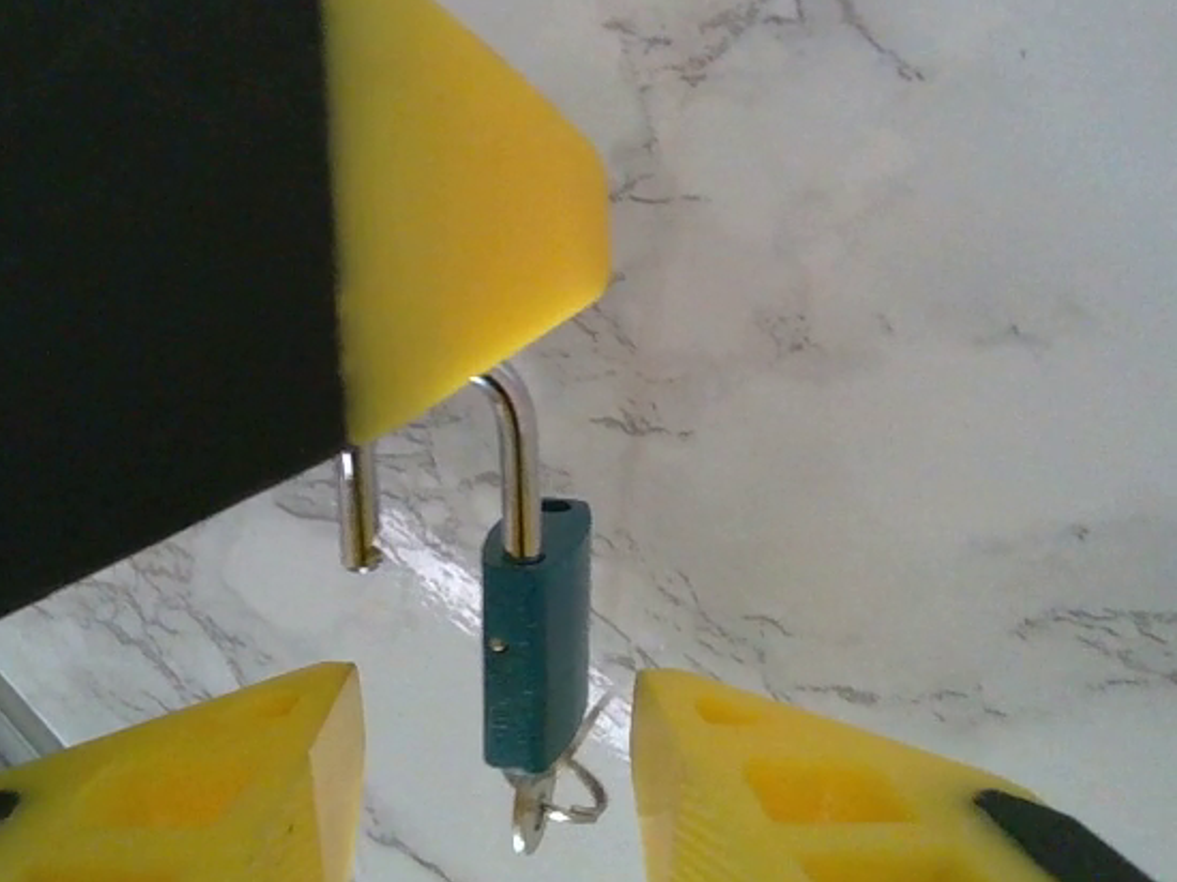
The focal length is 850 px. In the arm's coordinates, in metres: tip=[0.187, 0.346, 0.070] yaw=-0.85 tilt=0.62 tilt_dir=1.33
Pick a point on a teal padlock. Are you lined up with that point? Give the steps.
Teal padlock: at (529, 634)
Spot straight below the gripper: (625, 611)
Gap right in the picture ≈ 0.007 m, after correcting for the viewing angle (in raw pixels, the point is left of the landing spot)
Gap up in the picture ≈ 0.011 m, after correcting for the viewing angle (in raw pixels, the point is below the landing spot)
Picture right, in the arm's axes = (cos(yaw), sin(yaw)) = (cos(-0.85), sin(-0.85)) = (0.660, -0.751)
Picture up, in the arm's axes = (-sin(yaw), cos(yaw)) = (0.751, 0.660)
Move = gap right * picture right + gap up * picture up = 0.007 * (0.660, -0.751) + 0.011 * (0.751, 0.660) = (0.013, 0.002) m
New position = tip + move = (0.187, 0.346) + (0.013, 0.002) = (0.200, 0.348) m
Distance to move = sqrt(0.013^2 + 0.002^2) = 0.013 m
Lined up (within 0.02 m)? 0.013 < 0.02, so yes
